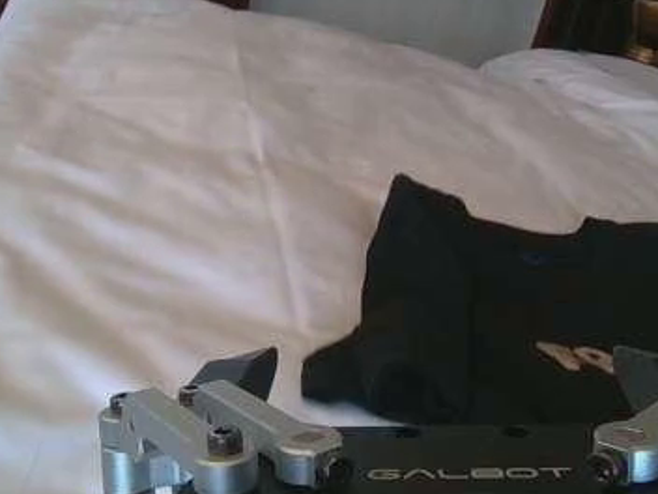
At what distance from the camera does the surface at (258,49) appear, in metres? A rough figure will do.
1.15 metres.
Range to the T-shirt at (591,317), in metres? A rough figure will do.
0.61 metres.
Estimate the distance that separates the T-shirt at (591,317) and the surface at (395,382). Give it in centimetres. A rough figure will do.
28 centimetres.
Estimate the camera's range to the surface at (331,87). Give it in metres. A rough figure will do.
1.07 metres.
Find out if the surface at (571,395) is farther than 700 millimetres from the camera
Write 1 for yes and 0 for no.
0
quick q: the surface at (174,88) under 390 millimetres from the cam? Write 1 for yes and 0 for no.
0
